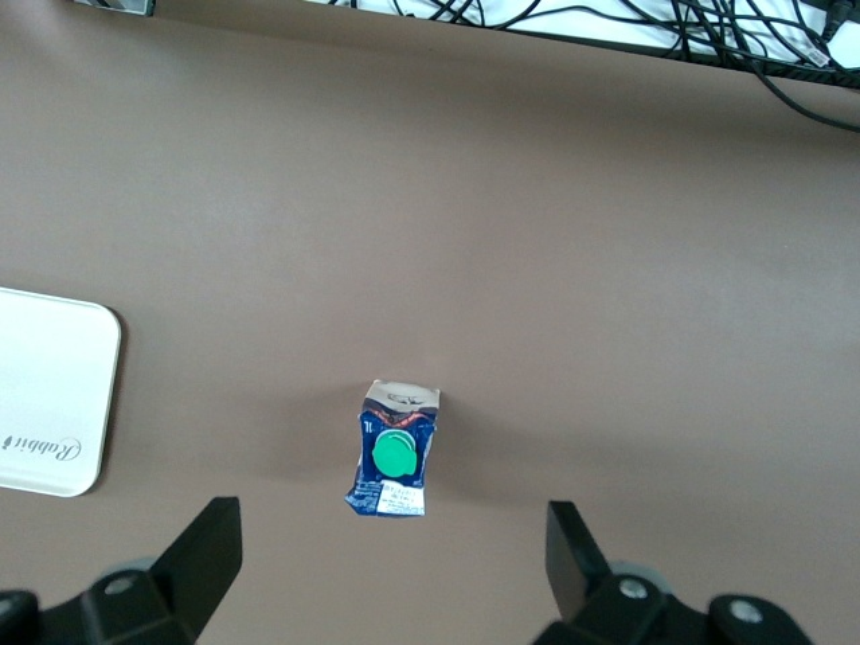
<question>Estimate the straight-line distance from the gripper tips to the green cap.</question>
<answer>about 242 mm</answer>
